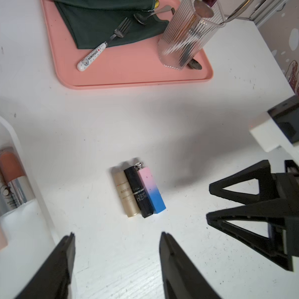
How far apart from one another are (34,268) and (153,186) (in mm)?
190

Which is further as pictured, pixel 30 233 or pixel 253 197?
pixel 253 197

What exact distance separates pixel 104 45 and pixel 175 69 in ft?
0.57

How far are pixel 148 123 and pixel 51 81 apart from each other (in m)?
0.19

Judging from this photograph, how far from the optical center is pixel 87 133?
10.55 inches

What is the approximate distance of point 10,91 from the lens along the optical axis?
227mm

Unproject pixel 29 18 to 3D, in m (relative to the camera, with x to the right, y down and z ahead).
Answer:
(-0.225, -0.233, 0.277)

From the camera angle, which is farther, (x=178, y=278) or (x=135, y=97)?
(x=135, y=97)

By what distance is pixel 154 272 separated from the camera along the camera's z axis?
25.9 cm

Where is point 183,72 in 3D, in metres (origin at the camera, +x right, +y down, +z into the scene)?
(0.076, -0.174, 0.422)

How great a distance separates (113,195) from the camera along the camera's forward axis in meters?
0.26

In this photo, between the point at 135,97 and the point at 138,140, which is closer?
the point at 138,140

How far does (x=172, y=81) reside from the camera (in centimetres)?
39.1

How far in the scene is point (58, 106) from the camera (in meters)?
0.26

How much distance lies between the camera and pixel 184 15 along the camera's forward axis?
1.075 feet

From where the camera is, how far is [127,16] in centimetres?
38.3

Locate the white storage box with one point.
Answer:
[16, 134]

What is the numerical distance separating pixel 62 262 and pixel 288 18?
932mm
